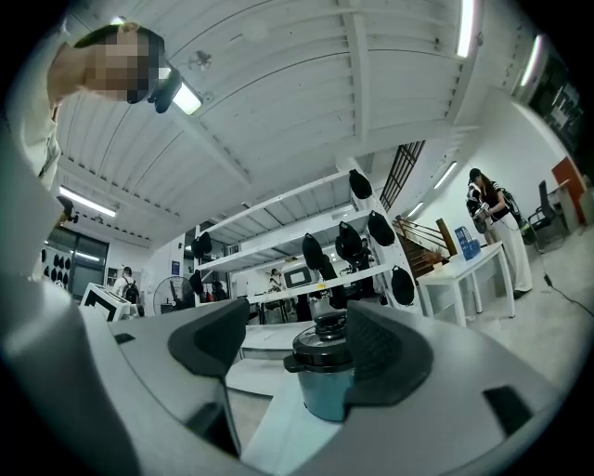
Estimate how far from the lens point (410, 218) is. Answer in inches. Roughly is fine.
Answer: The depth is 184in.
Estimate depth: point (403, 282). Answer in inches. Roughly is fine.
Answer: Roughly 28in.
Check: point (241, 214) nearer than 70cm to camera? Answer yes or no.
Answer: no
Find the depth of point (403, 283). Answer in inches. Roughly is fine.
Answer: I'd say 28in.
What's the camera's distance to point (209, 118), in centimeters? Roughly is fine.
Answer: Around 123cm.
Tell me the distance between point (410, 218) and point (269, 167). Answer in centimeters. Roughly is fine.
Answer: roughly 568cm
